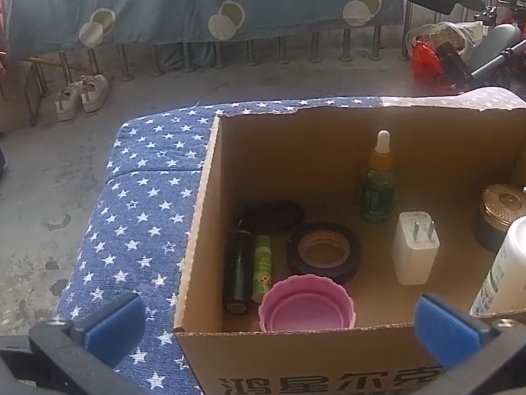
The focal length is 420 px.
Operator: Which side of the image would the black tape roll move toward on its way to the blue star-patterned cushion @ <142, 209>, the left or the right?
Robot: Left.
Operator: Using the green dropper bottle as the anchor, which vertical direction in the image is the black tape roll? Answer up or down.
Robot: Down.
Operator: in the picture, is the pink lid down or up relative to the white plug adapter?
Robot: Down.
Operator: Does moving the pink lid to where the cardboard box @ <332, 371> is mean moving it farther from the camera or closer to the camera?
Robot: Closer.
